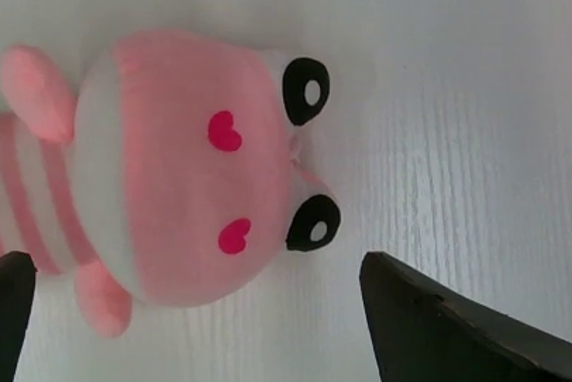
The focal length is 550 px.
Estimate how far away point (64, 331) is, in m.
0.294
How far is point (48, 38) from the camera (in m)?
0.288
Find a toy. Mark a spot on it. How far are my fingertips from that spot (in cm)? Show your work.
Where the fingertips would meet: at (195, 261), depth ≈ 14.9 cm
Toy: at (158, 185), depth ≈ 20.2 cm
Ahead = object depth − fingertip depth = 20.2 − 14.9 = 5.3 cm
Right of the fingertips ≈ -1.5 cm
Down from the fingertips ≈ -2.1 cm
Distance = √(ahead² + right² + down²) = √(5.3² + (-1.5)² + (-2.1)²) = 5.9 cm
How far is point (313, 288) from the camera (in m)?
0.272
